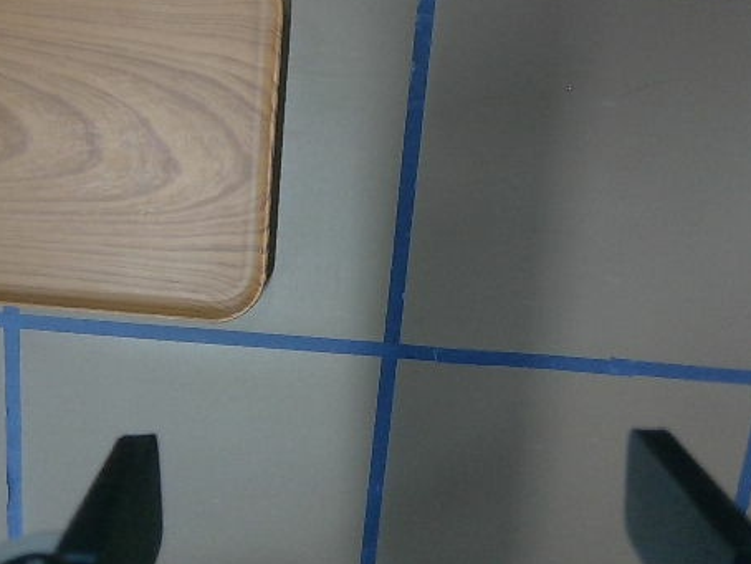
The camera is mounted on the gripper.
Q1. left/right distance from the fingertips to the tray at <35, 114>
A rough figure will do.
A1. 19 centimetres to the left to line up with the tray at <35, 114>.

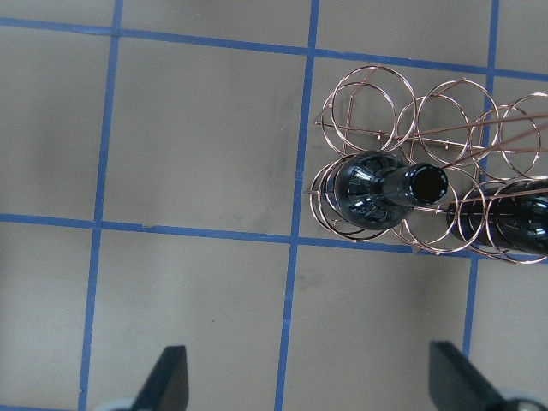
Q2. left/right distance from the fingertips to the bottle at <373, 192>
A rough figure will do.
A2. 7 centimetres to the right to line up with the bottle at <373, 192>.

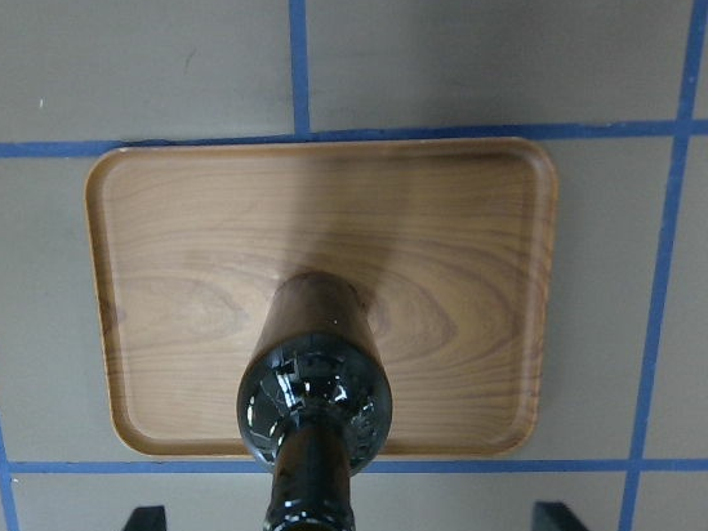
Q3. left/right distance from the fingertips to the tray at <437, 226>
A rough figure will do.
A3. 8 centimetres to the right to line up with the tray at <437, 226>.

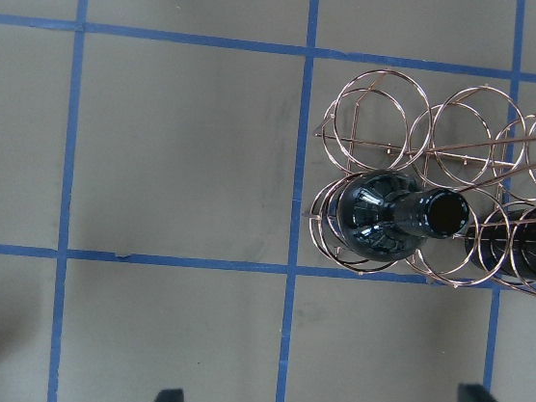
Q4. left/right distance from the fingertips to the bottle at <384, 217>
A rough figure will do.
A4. 6 centimetres to the right to line up with the bottle at <384, 217>.

